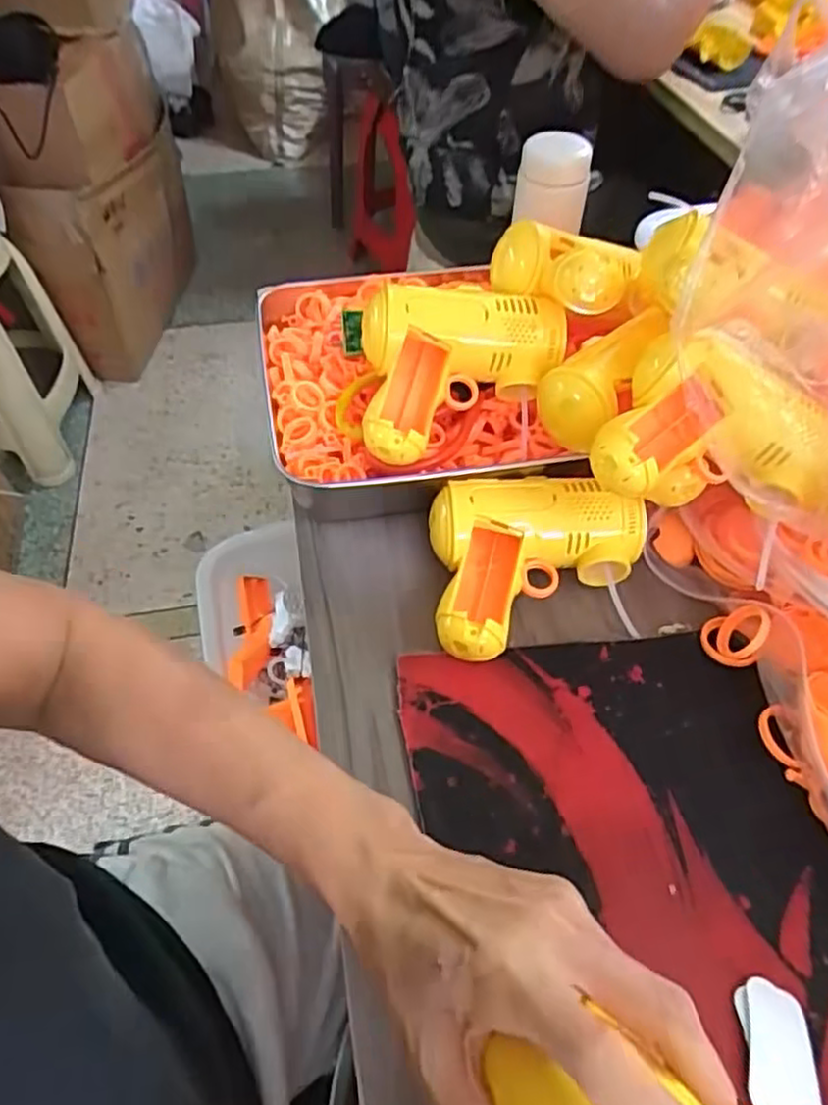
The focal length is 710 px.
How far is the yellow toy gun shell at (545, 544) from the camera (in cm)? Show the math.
Opposite edges: (429, 541), (645, 541)
True span ≈ 13.4 cm
Span in pixels = 645 - 429 = 216 px
Depth = focal length × true span / span in pixels = 710 × 13.4 / 216 = 44.0 cm
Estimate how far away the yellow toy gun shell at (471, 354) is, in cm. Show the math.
Opposite edges: (363, 353), (566, 353)
True span ≈ 13.3 cm
Span in pixels = 566 - 363 = 203 px
Depth = focal length × true span / span in pixels = 710 × 13.3 / 203 = 46.5 cm
